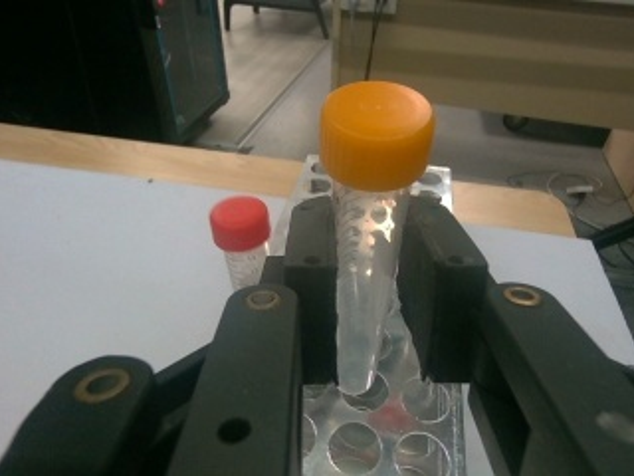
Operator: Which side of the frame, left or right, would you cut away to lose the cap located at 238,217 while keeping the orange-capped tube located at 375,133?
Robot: Left
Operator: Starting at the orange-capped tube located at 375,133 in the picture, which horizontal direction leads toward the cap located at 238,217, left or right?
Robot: Left
